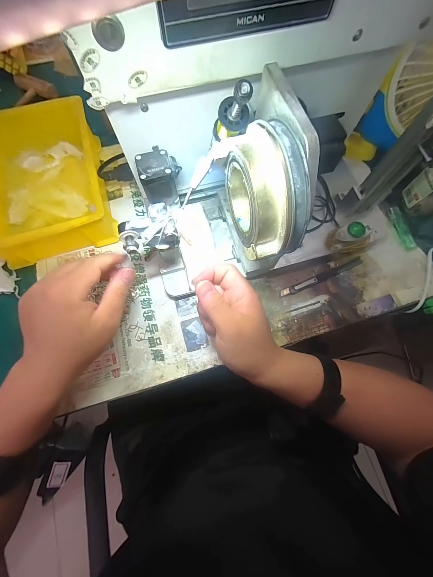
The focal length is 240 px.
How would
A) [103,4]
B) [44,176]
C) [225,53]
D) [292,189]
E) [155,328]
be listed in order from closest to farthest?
[103,4]
[292,189]
[225,53]
[155,328]
[44,176]

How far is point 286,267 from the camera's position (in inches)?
14.06

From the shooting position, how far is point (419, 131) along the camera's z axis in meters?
0.24

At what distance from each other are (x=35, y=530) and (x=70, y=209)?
112.5 cm

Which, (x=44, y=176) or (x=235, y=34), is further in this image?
(x=44, y=176)

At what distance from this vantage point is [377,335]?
3.559 feet

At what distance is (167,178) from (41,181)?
0.24 metres

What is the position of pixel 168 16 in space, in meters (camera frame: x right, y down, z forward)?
(-0.033, -0.191, 0.165)

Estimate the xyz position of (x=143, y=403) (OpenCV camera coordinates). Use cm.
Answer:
(-13.9, 21.9, 44.9)

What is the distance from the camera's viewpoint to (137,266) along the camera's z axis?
366 mm

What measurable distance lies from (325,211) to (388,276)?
13.7 centimetres

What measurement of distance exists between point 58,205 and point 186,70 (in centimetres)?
27.9

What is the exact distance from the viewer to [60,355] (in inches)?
8.14

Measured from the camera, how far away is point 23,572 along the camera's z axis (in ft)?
2.46

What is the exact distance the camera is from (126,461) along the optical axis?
0.43 metres

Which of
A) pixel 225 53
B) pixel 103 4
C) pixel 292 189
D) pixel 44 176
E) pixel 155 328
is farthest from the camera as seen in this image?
pixel 44 176

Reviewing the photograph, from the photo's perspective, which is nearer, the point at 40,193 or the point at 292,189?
the point at 292,189

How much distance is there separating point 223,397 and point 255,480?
0.474 ft

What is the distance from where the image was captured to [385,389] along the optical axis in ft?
0.87

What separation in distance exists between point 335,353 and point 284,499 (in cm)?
114.4

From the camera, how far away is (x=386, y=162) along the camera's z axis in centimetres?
29.0

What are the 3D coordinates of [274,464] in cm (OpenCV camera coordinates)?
(6.8, 20.7, 27.6)
